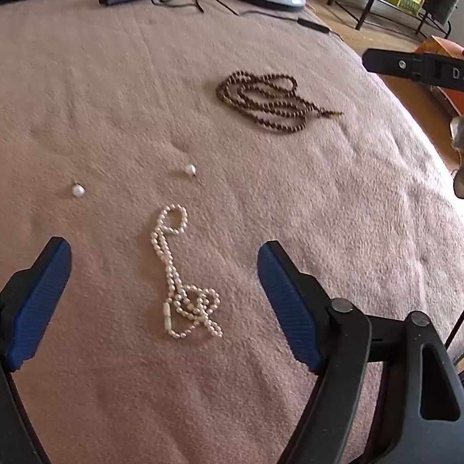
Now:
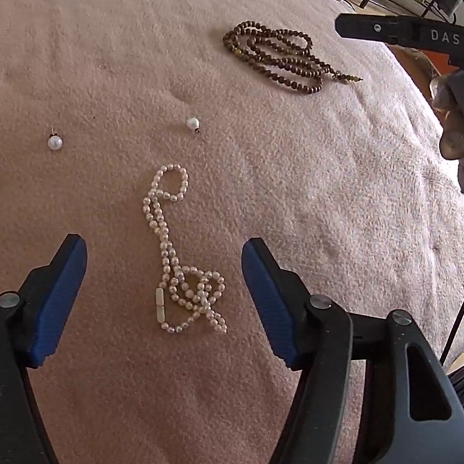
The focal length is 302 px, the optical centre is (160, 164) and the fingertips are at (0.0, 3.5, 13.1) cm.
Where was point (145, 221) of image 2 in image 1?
[153, 251]
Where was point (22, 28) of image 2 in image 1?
[41, 88]
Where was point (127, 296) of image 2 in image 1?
[140, 310]
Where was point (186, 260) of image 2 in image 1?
[187, 280]
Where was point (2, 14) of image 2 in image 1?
[21, 74]
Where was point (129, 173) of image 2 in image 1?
[139, 213]
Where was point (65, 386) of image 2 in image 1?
[91, 384]
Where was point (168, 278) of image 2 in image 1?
[173, 295]
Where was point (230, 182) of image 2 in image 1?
[222, 216]
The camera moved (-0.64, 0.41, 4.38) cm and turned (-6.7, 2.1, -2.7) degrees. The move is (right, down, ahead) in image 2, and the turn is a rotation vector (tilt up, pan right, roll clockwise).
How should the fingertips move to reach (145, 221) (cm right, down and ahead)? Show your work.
In image 1: (153, 251)
Lens distortion: small
With the camera's turn undone = (153, 251) rotated by (6.7, -2.1, 2.7) degrees = (139, 213)
Parallax in y = 213 - 221 = -8 px, too small to triangulate
Depth by eye: about 16.7 cm
Right of the camera = (x - centre x) * depth / focal length = (145 - 160) * 16.7 / 302 = -0.8 cm
Down from the camera = (y - centre y) * depth / focal length = (221 - 164) * 16.7 / 302 = 3.2 cm
Offset = (right, down, depth) - fingertips = (-0.8, 3.2, 16.7) - (0.0, 3.5, 13.1) = (-0.8, -0.3, 3.6) cm
Is that point where the fingertips would close? no
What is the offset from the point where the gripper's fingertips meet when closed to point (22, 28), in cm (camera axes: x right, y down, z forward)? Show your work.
In image 1: (41, 88)
Lens distortion: too large to triangulate
Depth by eye: about 23.1 cm
Right of the camera: about -12.4 cm
Down from the camera: about -12.2 cm
Offset = (right, down, depth) - fingertips = (-12.4, -12.2, 23.1) - (0.0, 3.5, 13.1) = (-12.4, -15.7, 10.0) cm
Is that point where the fingertips would close? no
